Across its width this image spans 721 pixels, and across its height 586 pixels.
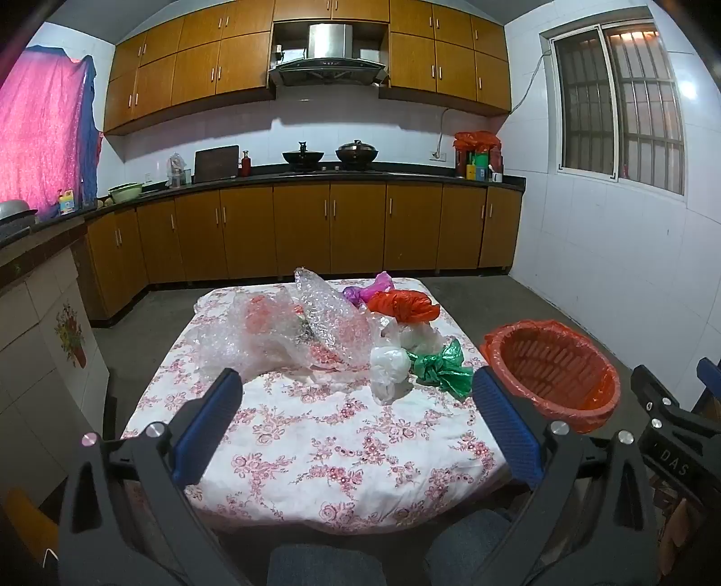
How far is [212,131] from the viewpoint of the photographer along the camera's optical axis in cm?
183.3

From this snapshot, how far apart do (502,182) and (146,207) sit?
2886 millimetres

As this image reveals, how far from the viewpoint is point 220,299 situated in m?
0.613

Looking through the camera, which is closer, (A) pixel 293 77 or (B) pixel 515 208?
(A) pixel 293 77

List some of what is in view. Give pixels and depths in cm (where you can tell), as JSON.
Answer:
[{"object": "worktop", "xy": [316, 451], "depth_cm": 26.8}, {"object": "wall cupboards", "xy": [180, 77]}, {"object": "white tile wall", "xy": [690, 90]}]

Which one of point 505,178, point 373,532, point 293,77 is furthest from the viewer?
point 505,178

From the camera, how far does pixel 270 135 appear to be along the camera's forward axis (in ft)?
6.373

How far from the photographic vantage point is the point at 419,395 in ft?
1.155

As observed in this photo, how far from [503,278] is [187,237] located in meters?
2.487

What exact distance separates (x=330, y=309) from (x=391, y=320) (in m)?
0.098

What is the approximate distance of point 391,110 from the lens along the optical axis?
1984mm

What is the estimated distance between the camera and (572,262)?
143.7cm

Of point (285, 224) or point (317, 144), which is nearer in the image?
point (285, 224)

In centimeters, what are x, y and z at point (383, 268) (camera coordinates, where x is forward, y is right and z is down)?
(200.1, 18.0, -18.7)

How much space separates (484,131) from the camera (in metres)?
2.035

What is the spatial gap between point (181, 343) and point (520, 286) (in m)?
2.243

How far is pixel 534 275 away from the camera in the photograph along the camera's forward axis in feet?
6.110

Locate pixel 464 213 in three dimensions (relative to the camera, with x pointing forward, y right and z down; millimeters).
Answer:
(1891, 782, -599)
